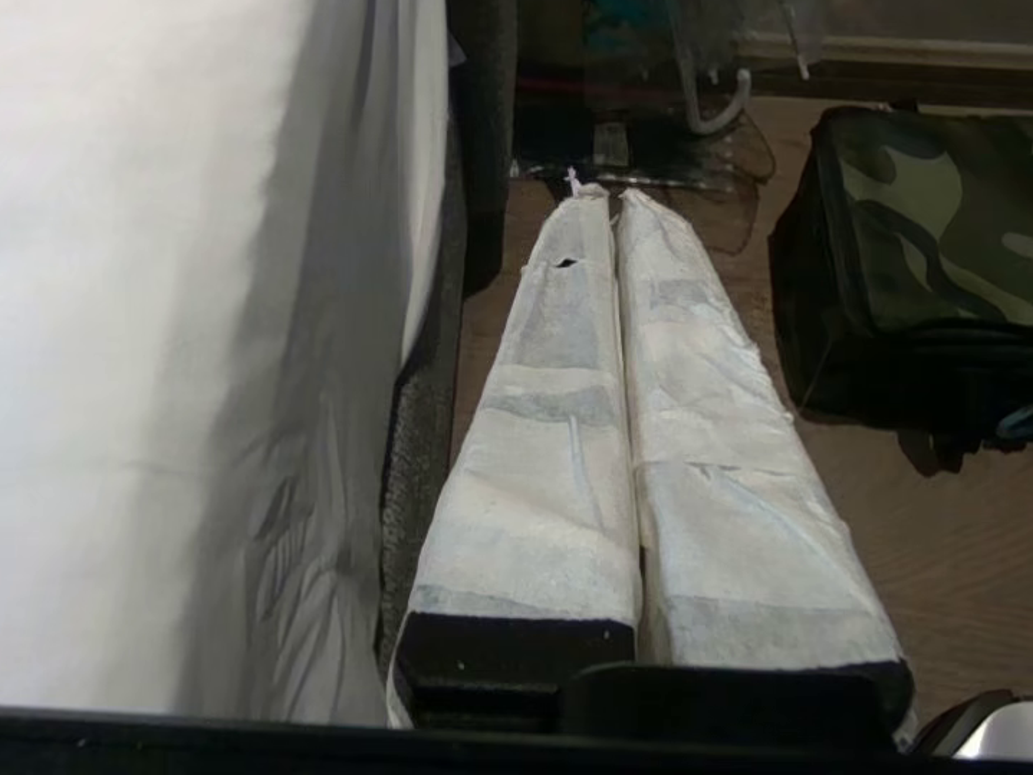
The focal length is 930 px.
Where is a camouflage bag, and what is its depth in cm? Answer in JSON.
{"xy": [1022, 269], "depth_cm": 68.1}
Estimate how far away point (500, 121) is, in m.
0.669
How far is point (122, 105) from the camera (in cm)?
24.1
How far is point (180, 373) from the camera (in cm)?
21.7
